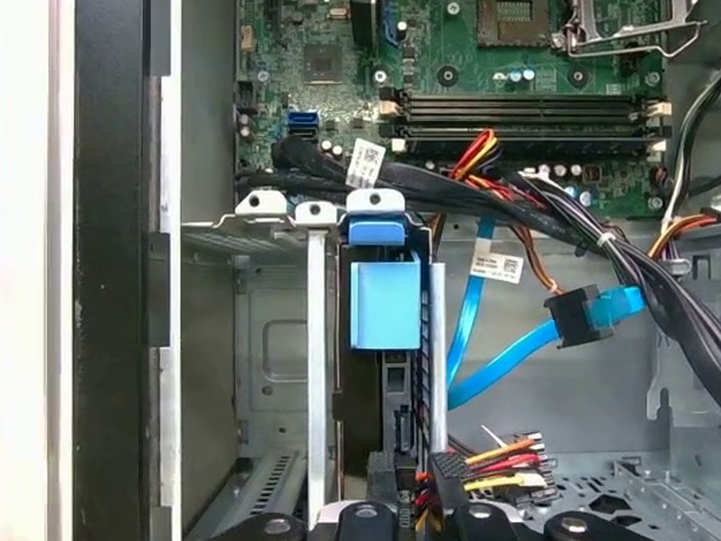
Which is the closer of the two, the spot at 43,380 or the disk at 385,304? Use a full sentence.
Of the disk at 385,304 and the spot at 43,380, the one nearer the lens is the disk at 385,304.
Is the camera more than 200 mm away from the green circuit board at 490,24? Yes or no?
Yes.
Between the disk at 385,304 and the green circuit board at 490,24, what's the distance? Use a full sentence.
The disk at 385,304 and the green circuit board at 490,24 sit about 219 mm from each other.
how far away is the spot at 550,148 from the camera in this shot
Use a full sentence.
Measured from the camera, the spot at 550,148 is 283 mm away.
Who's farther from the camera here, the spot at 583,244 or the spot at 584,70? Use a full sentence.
As for the spot at 583,244 and the spot at 584,70, the farther away is the spot at 584,70.
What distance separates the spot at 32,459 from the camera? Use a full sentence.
The distance from the camera to the spot at 32,459 is 323 mm.
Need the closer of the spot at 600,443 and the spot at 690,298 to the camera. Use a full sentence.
Measured from the camera, the closer of the spot at 600,443 and the spot at 690,298 is the spot at 690,298.
